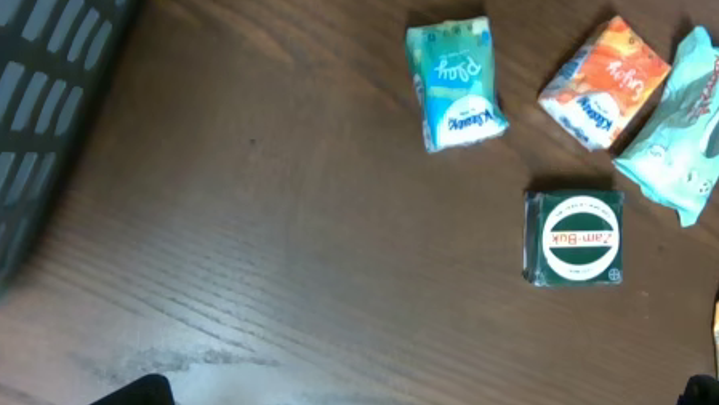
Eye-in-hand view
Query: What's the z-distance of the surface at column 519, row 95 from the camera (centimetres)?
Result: 34.7 centimetres.
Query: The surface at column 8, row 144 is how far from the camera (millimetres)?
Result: 235 millimetres.
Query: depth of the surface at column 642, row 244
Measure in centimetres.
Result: 35.5 centimetres.
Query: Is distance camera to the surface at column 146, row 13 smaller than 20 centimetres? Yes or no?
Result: No.
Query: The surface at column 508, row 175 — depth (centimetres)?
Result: 34.8 centimetres.
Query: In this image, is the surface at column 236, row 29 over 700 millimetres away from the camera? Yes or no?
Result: No.
